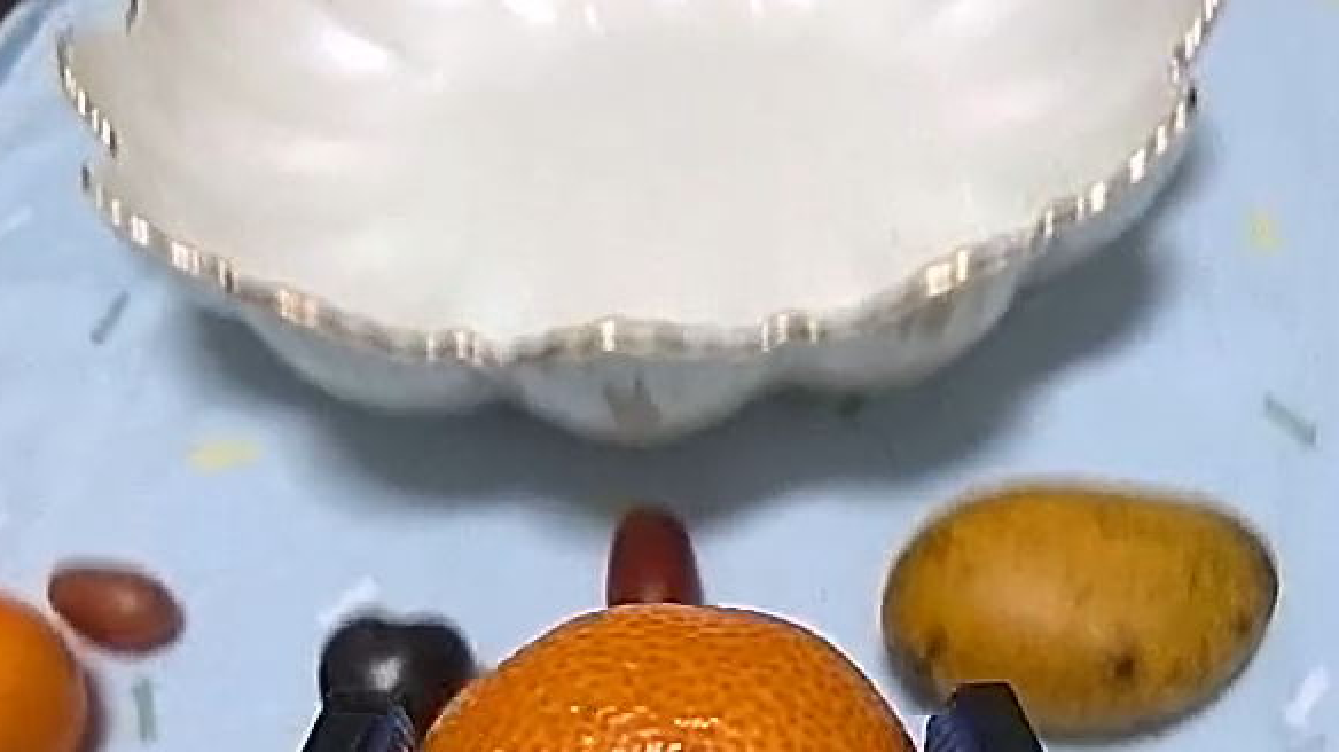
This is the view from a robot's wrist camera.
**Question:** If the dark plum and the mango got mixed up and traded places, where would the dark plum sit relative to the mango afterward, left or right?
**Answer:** right

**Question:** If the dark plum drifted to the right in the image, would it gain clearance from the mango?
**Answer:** no

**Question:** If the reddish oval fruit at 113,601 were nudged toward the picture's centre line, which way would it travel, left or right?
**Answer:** right

